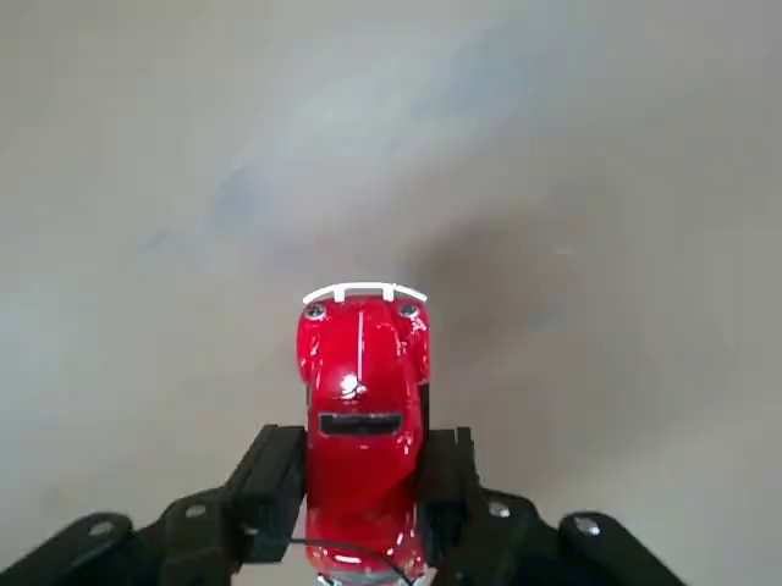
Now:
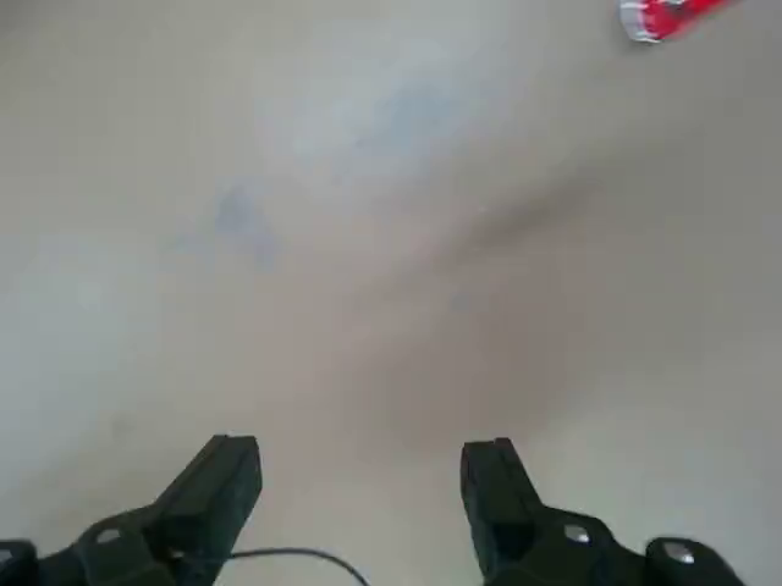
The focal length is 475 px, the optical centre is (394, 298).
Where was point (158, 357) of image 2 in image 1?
[122, 391]
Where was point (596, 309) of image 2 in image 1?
[718, 324]
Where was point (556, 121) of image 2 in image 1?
[692, 78]
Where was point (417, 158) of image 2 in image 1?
[509, 120]
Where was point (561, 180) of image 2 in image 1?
[691, 156]
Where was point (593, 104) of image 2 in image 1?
[741, 57]
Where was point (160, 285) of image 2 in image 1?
[134, 289]
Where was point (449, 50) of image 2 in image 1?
out of view
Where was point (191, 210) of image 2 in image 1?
[187, 184]
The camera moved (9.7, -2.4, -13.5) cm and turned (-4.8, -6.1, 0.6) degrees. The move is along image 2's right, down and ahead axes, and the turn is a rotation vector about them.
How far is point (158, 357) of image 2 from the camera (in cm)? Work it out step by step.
Same point in image 1: (122, 391)
Lens distortion: small
Corrected for the turn = (122, 391) rotated by (4.8, 6.1, -0.6) degrees = (189, 349)
Disparity in x = 189 − 158 = 31 px
Pixels from centre = 189 − 394 = -205 px
Depth = (focal length × move right − pixels from centre × move ahead) / disparity = (475 × 9.7 − (-205) × (-13.5)) / 31 = (4607.5 − 2767.5) / 31 = 1840 / 31 = 59.4 cm
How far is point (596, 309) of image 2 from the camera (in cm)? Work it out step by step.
Same point in image 1: (718, 324)
Lens distortion: small
Corrected for the turn = (718, 324) rotated by (4.8, 6.1, -0.6) degrees = (798, 281)
Disparity in x = 798 − 596 = 202 px
Pixels from centre = 798 − 394 = 404 px
Depth = (focal length × move right − pixels from centre × move ahead) / disparity = (475 × 9.7 − 404 × (-13.5)) / 202 = (4607.5 − (-5454)) / 202 = 10061.5 / 202 = 49.8 cm
